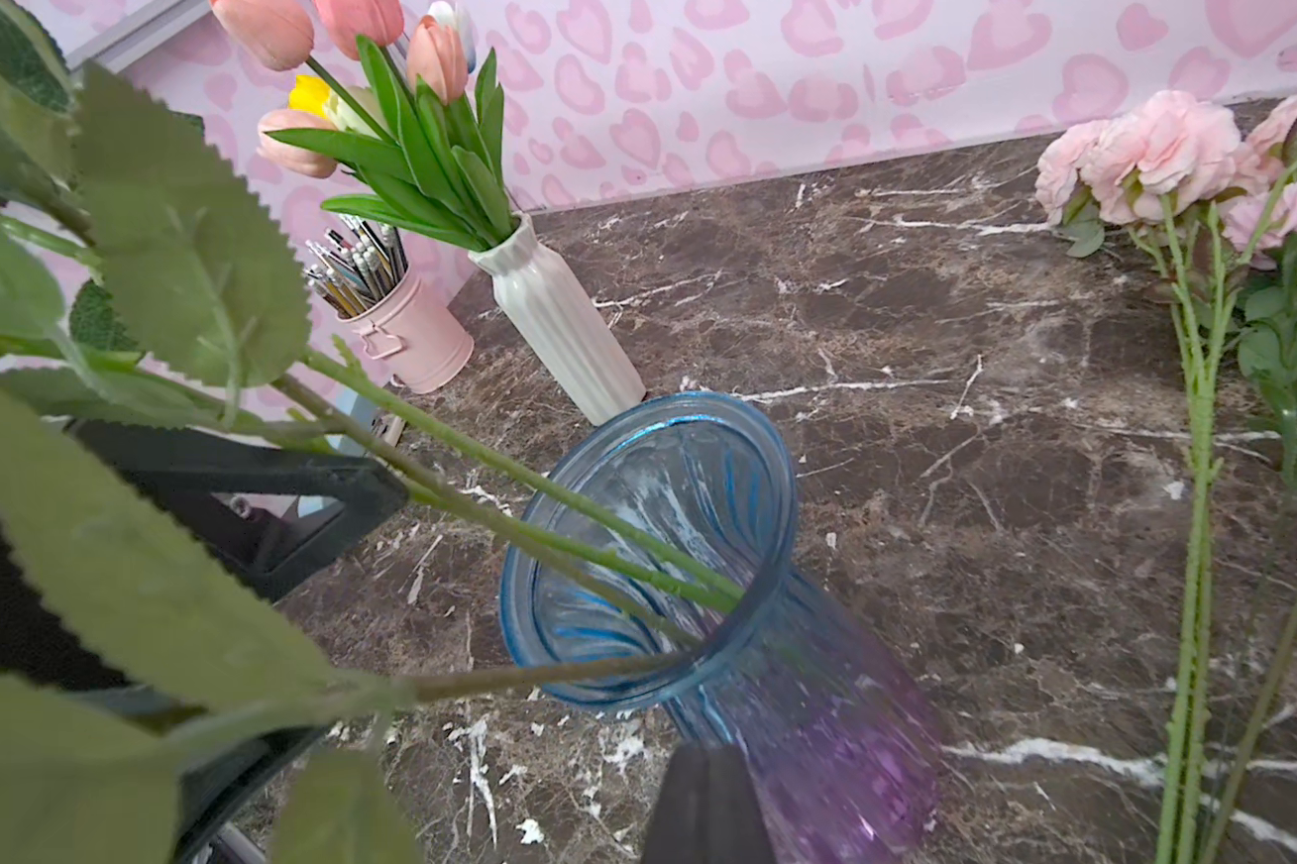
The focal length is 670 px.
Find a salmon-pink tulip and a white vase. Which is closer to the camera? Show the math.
Salmon-pink tulip: at (256, 12), depth ≈ 32.3 cm
White vase: at (546, 301), depth ≈ 50.4 cm
Comparison: 32.3 < 50.4
Closer: salmon-pink tulip
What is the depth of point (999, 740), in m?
0.324
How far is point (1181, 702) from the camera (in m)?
0.291
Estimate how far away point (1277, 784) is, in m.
0.273
